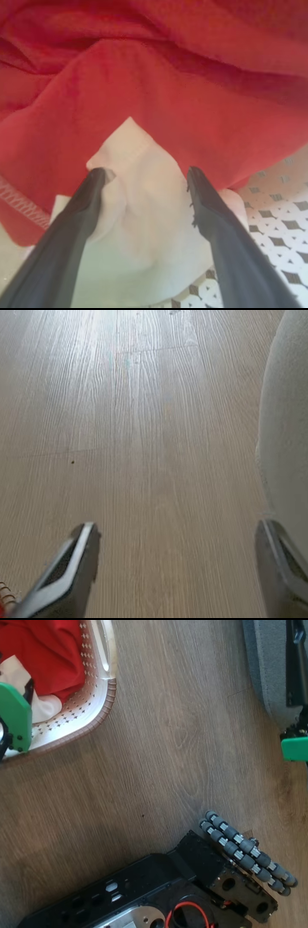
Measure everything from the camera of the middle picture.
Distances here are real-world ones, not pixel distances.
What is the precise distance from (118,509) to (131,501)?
0.85 inches

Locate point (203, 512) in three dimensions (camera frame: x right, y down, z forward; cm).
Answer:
(6.7, 6.7, 53.3)

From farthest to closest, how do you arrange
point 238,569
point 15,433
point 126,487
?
1. point 15,433
2. point 126,487
3. point 238,569

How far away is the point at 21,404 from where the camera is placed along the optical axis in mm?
752

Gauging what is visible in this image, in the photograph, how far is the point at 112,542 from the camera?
1.690 feet

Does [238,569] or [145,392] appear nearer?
[238,569]

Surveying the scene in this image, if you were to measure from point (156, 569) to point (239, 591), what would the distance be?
10.1 cm

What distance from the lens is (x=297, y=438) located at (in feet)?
0.991

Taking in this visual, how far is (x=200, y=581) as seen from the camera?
0.465 metres

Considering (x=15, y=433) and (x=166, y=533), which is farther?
(x=15, y=433)

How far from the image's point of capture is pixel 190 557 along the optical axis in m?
0.488

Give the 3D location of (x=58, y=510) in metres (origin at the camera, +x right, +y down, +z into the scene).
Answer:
(-0.134, 0.067, 0.563)

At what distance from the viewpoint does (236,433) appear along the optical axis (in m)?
0.636

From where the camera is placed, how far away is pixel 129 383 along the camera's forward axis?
762mm

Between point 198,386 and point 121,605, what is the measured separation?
0.431 m

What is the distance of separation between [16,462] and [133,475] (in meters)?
0.196

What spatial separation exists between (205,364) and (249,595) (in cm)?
48.2

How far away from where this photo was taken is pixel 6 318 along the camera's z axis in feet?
3.346

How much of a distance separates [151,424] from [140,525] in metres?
0.205

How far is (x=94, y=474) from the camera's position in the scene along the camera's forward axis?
605mm

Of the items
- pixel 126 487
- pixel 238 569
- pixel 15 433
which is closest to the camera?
pixel 238 569

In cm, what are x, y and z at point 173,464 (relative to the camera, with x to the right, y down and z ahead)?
(3.0, 0.2, 60.0)
